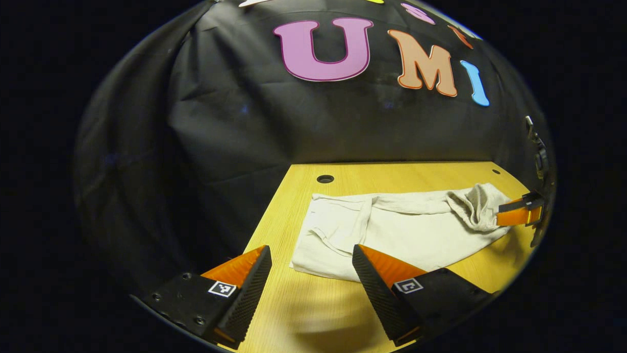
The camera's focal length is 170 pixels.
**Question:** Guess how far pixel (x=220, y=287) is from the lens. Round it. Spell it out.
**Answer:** six centimetres

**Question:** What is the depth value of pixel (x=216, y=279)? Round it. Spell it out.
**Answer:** seven centimetres

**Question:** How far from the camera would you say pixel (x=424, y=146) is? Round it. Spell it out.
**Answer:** fifty-three centimetres

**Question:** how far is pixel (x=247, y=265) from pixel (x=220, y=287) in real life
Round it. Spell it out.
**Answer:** four centimetres

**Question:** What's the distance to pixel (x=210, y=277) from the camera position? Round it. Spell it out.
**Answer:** seven centimetres

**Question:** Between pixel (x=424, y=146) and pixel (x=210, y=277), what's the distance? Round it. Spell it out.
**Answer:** seventy-one centimetres

